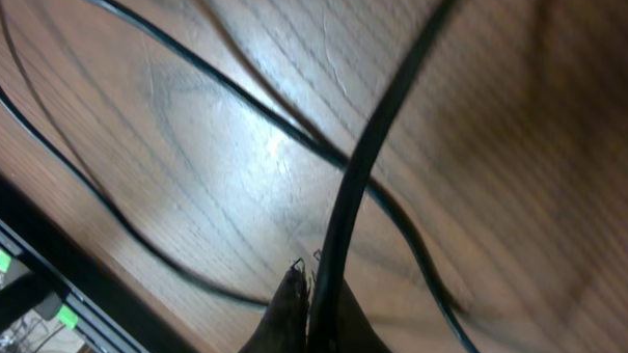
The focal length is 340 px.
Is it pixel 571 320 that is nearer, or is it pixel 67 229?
pixel 571 320

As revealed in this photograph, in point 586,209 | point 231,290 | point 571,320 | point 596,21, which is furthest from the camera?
point 231,290

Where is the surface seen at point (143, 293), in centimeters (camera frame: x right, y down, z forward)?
(-12.6, 8.6, 24.5)

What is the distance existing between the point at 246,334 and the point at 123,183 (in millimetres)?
128

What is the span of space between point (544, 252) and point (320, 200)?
97 millimetres

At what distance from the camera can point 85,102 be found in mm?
181

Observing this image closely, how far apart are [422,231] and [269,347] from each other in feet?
0.35

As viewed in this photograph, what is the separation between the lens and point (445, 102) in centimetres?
12.7

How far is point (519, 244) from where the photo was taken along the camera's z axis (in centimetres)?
14.2

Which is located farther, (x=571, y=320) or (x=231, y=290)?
(x=231, y=290)

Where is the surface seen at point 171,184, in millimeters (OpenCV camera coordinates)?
(-80, 4, 188)

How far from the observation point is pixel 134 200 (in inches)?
8.03

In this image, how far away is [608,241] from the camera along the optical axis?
131 millimetres

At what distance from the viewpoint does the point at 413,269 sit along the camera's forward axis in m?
0.16

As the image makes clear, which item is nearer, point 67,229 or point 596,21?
point 596,21

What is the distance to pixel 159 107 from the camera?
0.17m

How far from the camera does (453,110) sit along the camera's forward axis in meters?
0.13

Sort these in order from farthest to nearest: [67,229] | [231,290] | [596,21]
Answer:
[67,229]
[231,290]
[596,21]

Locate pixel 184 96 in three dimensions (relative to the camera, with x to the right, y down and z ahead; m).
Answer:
(-0.062, -0.039, 0.160)

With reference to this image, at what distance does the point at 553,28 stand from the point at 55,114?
0.24 metres

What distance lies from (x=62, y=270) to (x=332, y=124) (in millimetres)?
228

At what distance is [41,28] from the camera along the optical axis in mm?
169

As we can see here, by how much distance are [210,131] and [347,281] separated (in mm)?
105
